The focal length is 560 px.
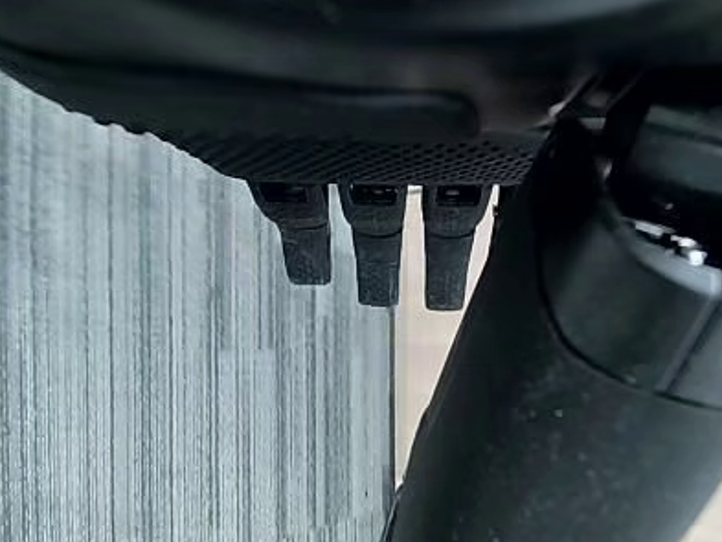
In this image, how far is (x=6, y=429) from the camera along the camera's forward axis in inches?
23.69

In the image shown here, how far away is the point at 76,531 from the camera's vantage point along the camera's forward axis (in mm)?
635

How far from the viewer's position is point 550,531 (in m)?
0.071

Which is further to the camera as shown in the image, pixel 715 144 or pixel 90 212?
pixel 90 212

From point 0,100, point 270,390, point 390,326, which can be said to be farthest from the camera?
point 390,326

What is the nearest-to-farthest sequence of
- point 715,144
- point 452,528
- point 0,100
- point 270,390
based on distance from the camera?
point 715,144 < point 452,528 < point 0,100 < point 270,390

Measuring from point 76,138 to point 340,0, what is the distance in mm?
671

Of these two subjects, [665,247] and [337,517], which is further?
[337,517]

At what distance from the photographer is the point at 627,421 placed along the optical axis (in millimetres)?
61

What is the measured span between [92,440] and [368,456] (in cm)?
38.1

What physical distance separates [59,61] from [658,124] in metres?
0.060

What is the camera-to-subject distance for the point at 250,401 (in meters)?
0.751

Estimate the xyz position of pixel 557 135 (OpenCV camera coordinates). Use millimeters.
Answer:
(23, -16, 63)

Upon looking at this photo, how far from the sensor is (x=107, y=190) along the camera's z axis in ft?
2.154

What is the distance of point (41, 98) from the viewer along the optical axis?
0.619 metres

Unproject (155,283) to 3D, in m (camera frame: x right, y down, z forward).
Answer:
(-0.236, 0.016, 0.684)

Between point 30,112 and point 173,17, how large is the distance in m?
0.657

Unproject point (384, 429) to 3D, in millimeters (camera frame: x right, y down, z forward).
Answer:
(39, 250, 877)

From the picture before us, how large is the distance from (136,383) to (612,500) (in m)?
0.676

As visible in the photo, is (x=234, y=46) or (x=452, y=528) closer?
(x=234, y=46)

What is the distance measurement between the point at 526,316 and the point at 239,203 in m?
0.710

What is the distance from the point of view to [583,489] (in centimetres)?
6.7

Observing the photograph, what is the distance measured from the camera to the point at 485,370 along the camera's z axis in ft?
0.227
